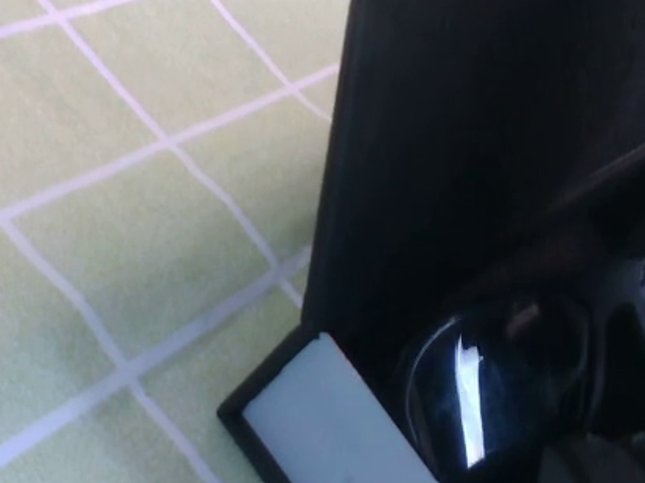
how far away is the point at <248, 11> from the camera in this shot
0.262 m

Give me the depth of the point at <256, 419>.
0.180 m

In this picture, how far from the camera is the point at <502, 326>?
0.194 m

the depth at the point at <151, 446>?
0.172 m

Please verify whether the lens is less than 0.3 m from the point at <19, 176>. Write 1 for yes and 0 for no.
1

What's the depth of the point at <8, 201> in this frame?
0.186 m

